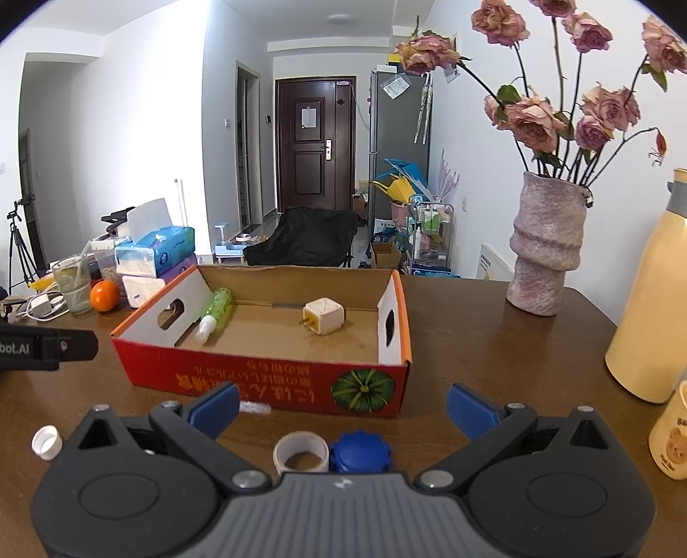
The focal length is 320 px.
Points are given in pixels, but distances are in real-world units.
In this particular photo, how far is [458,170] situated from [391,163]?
836mm

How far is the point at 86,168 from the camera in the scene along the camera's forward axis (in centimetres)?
231.0

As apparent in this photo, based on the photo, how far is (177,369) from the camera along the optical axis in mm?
298

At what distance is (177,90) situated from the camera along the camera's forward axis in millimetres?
2008

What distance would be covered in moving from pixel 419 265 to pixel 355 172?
9.536ft

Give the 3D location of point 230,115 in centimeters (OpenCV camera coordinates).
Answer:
(-119.6, -203.4, 274.3)

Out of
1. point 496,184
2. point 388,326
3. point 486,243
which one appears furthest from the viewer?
point 486,243

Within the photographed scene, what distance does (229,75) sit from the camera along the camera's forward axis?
2.461 m

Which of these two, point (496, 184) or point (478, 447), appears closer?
point (478, 447)

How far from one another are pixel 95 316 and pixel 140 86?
114.69 inches

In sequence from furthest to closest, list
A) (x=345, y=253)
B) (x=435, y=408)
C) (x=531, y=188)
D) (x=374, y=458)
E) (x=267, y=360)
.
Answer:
(x=345, y=253)
(x=531, y=188)
(x=435, y=408)
(x=267, y=360)
(x=374, y=458)

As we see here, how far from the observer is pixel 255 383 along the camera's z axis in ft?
0.969

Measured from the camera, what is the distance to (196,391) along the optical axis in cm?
31.4

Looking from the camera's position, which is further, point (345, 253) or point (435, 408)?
point (345, 253)

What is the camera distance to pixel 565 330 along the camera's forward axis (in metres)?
0.452

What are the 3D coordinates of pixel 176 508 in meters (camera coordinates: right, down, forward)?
(-0.030, 0.035, 0.042)

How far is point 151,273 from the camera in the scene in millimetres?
458

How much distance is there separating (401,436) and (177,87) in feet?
10.089

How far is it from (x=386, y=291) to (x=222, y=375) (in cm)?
27.0

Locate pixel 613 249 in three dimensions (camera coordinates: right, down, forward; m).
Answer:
(0.623, -0.140, 0.536)

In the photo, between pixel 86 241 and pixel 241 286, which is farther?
pixel 86 241

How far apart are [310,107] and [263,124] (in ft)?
2.479

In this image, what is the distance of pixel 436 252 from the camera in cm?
201.9
